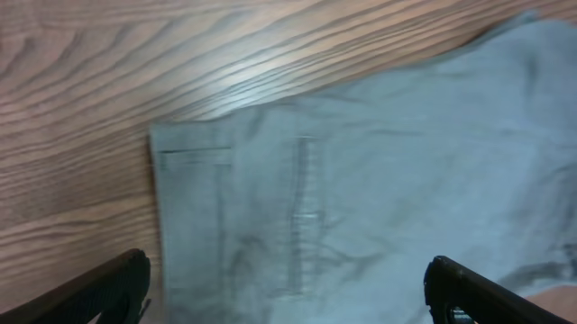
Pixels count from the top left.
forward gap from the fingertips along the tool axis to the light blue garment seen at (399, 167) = 19.4 centimetres
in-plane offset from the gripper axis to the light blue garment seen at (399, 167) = 11.2 centimetres to the right, then 6.3 centimetres down
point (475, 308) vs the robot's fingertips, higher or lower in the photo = lower
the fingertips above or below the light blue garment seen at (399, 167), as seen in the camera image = below
